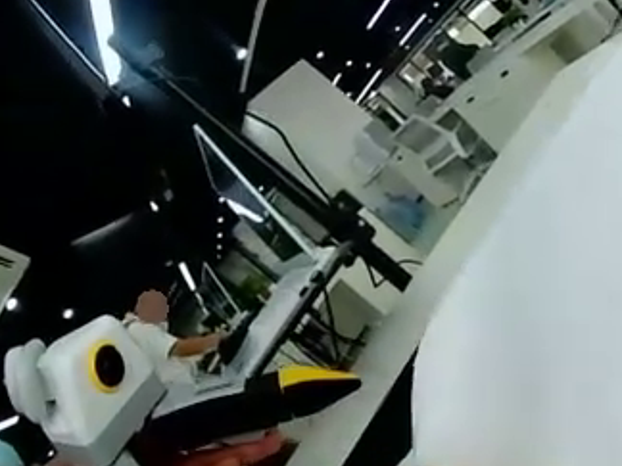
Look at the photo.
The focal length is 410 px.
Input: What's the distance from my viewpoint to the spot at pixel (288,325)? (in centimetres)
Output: Maybe 50.0 cm.
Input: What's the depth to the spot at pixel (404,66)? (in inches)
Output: 196.7 in or so.
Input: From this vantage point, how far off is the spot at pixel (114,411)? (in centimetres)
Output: Somewhere near 18.3 cm.
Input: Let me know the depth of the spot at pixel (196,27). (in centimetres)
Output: It's about 327.6 cm away.
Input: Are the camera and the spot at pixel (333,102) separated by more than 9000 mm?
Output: no
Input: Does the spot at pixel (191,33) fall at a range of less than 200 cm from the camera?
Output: no
